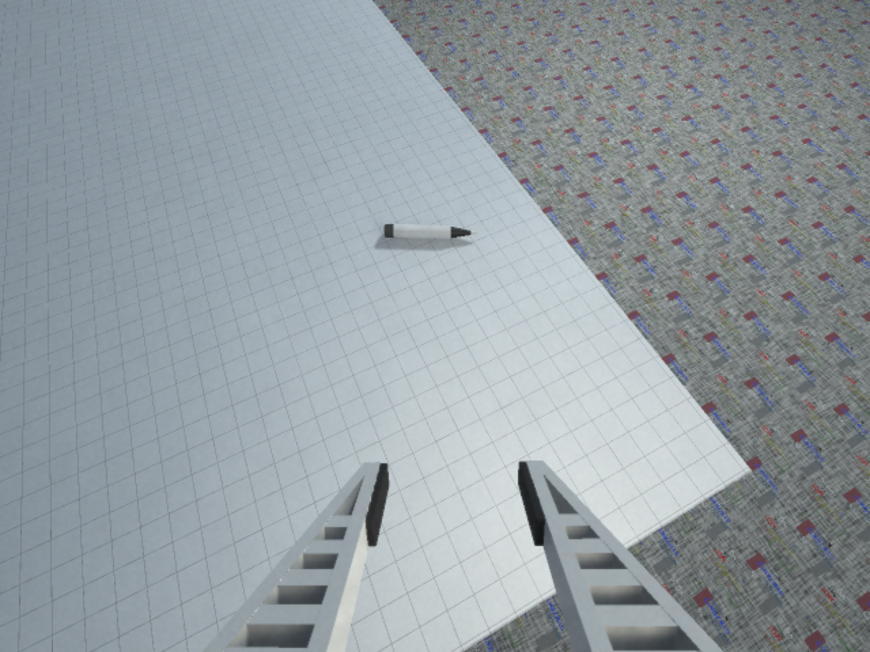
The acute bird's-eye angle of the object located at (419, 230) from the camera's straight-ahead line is 85 deg.
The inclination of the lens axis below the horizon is 65 deg.
